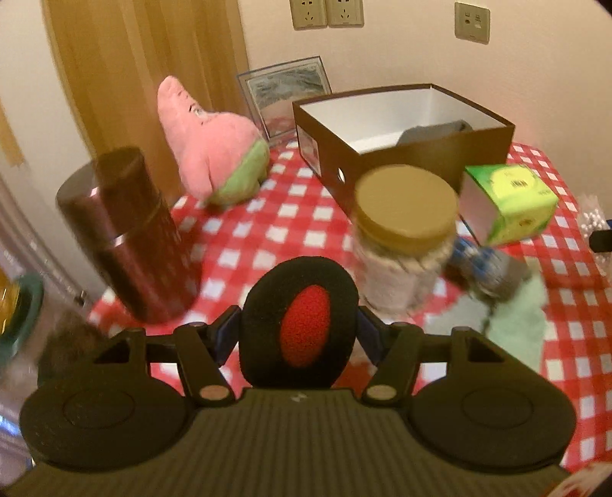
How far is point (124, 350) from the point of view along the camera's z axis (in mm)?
79

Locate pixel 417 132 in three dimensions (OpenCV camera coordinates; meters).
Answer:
(0.252, -0.232, 0.536)

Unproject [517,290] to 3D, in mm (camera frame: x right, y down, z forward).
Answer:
(240, 53, 241)

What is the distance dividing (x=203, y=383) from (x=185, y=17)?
1.973 feet

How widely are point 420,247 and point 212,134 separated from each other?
337 mm

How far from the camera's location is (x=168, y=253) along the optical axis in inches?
11.64

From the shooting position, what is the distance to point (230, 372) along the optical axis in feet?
0.882

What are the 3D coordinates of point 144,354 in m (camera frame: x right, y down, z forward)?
(-0.047, 0.034, 0.073)

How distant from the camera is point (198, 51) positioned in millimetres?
460

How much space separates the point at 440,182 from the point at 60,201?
0.359 meters

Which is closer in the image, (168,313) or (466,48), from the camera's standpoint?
(168,313)

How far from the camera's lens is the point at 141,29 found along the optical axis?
31.2 cm

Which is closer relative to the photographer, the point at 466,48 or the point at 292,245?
the point at 292,245

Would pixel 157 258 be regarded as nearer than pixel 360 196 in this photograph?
No

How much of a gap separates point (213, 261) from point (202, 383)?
33.6 cm

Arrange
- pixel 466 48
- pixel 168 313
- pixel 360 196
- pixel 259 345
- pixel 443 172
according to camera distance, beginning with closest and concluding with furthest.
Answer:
1. pixel 259 345
2. pixel 360 196
3. pixel 168 313
4. pixel 443 172
5. pixel 466 48

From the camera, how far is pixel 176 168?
0.483 metres

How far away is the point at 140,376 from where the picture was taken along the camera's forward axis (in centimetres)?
6.1

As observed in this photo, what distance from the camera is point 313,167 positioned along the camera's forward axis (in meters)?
0.504

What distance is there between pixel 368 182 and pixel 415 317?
0.162 m

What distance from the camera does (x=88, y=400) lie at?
0.047 m

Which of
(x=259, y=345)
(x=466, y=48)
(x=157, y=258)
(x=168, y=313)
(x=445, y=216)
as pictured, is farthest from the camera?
(x=466, y=48)

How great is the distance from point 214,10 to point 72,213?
549 millimetres
